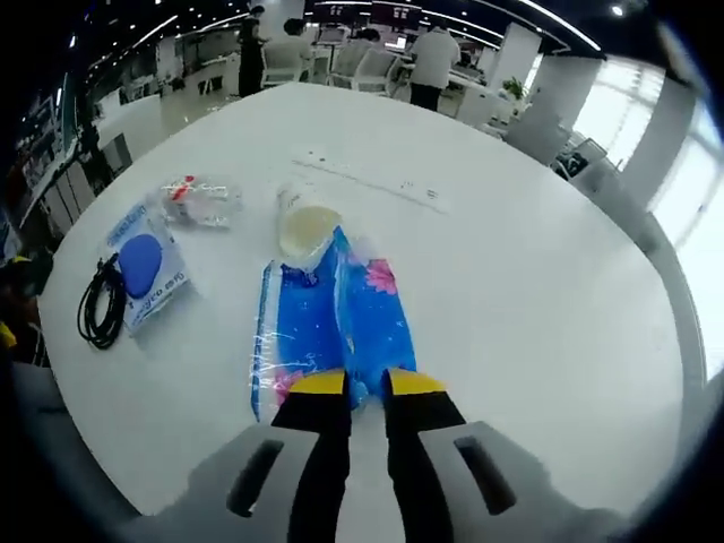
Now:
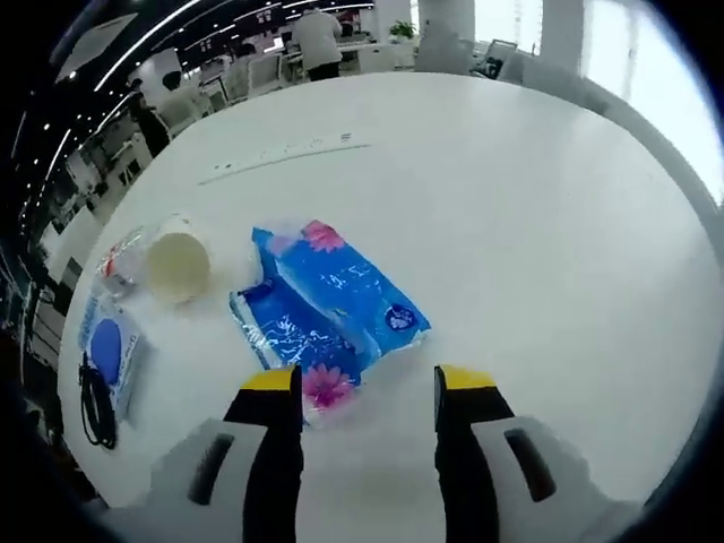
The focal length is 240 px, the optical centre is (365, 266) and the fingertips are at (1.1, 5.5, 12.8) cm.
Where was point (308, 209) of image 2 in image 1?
[383, 245]
